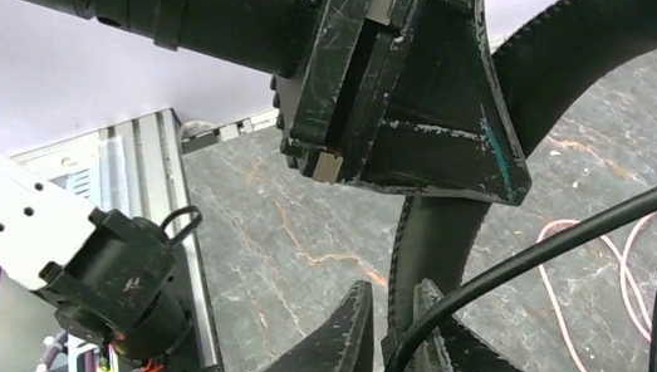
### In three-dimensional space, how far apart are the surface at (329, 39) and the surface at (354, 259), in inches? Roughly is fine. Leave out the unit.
15

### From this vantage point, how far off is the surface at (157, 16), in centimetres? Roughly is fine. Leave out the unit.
15

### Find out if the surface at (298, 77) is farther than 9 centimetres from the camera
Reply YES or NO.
YES

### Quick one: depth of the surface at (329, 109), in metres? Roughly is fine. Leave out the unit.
0.15

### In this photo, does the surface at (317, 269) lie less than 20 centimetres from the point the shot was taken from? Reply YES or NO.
NO

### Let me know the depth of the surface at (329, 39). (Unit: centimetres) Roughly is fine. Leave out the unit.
14

